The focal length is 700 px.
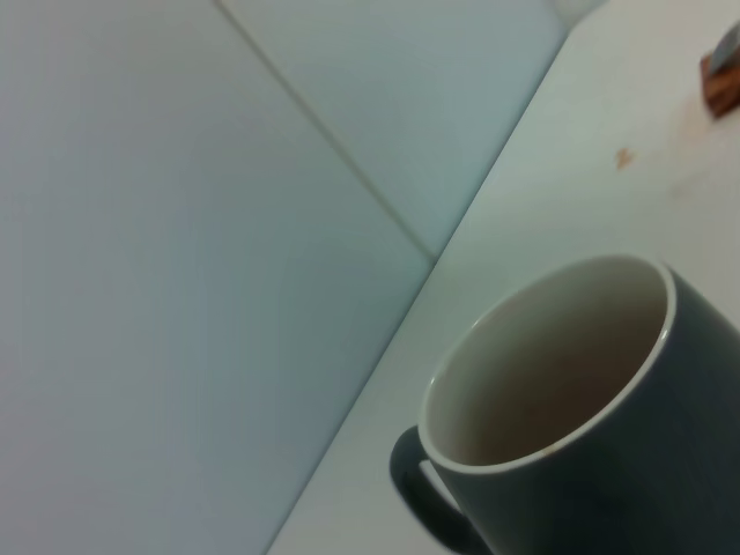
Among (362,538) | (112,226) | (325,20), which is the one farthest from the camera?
(325,20)

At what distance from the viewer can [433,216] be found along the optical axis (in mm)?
559

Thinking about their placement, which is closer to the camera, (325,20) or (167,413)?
(167,413)

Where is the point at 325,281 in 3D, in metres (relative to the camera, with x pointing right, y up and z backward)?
(-0.025, -0.001, -0.475)

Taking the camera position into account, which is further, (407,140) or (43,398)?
(407,140)

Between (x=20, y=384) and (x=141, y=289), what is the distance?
80 mm

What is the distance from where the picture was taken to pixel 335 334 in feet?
1.539

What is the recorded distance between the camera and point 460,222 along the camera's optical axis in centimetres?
57.6

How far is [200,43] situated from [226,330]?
0.190m

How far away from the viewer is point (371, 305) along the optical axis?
495mm

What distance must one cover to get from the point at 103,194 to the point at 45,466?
14.7cm

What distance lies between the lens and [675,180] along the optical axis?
38.5 centimetres

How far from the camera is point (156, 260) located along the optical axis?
0.404 meters

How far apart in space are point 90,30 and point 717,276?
0.360 metres

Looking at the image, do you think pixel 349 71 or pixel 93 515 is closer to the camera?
pixel 93 515

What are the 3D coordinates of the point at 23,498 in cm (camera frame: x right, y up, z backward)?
(-15.8, -10.3, -33.3)

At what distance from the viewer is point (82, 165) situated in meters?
0.392

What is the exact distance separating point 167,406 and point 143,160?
144 millimetres

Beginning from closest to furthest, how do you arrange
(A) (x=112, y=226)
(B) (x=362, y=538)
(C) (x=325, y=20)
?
(B) (x=362, y=538) → (A) (x=112, y=226) → (C) (x=325, y=20)

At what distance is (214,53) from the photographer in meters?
0.467

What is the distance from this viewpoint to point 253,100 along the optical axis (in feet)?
1.567

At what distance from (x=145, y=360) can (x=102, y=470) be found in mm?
60

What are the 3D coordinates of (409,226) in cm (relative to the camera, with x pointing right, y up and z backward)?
(3.7, 4.2, -53.9)
